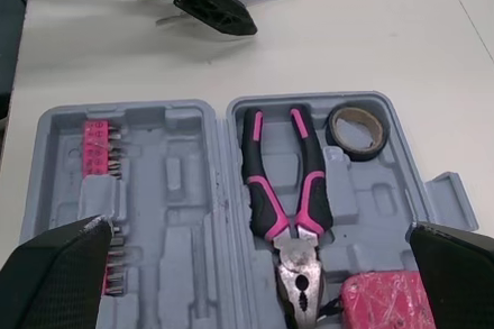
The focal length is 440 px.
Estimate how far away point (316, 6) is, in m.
0.397
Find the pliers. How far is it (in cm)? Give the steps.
Position in the image: (300, 277)
Edges: (250, 225), (330, 213)
Size in the image = sqrt((330 - 250)^2 + (225 - 213)^2) = 81 px
Physical size ≈ 4.9 cm
Depth = focal length * physical size / size in the image = 440 * 4.9 / 81 = 26.6 cm
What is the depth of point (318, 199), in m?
0.272
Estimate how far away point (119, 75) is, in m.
0.338
